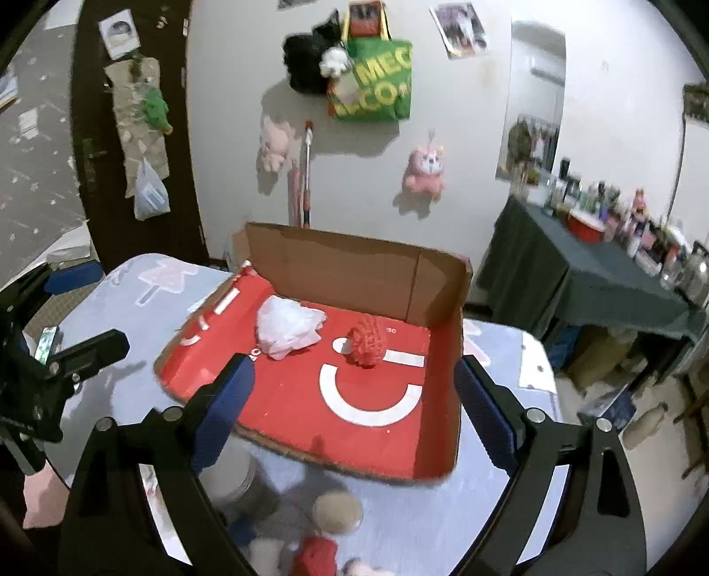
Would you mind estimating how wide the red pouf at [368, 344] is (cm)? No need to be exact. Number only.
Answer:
5
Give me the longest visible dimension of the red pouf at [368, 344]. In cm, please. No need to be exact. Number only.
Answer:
7
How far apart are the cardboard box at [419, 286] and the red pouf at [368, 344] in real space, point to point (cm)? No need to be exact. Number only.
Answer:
12
